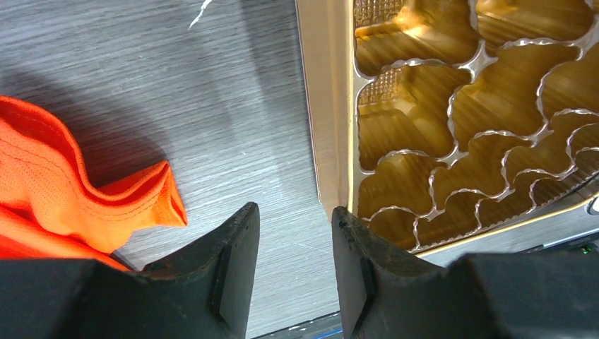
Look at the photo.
Question: Is the separation between the orange cloth at <67, 219> and the tool tip below 20 cm? Return a boolean.
Answer: True

